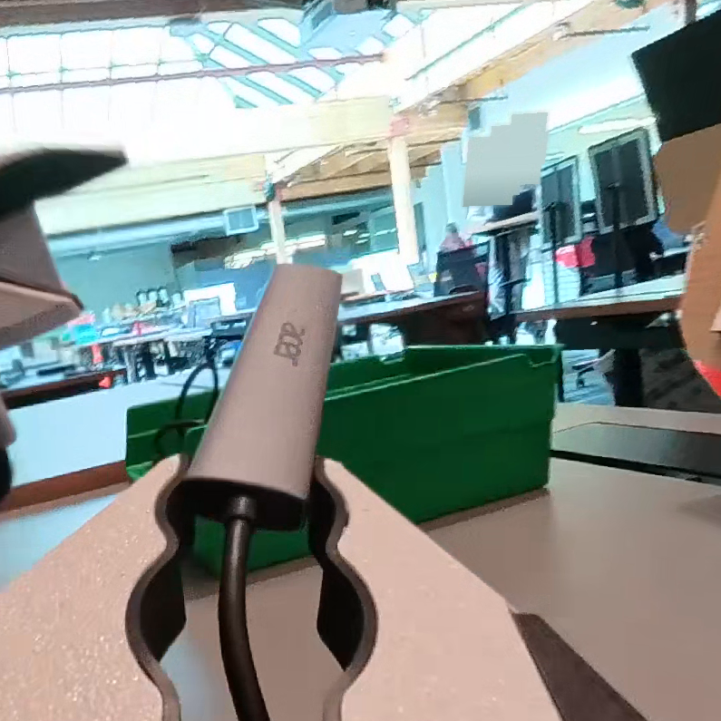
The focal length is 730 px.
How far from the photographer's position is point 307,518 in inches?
5.23

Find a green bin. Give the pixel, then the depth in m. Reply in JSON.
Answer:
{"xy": [417, 423], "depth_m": 0.501}

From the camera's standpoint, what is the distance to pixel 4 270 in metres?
0.256

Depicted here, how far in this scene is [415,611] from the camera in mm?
90

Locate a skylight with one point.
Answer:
(181, 73)

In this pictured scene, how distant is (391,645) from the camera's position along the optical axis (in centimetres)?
8.4

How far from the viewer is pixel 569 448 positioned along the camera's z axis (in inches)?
26.62
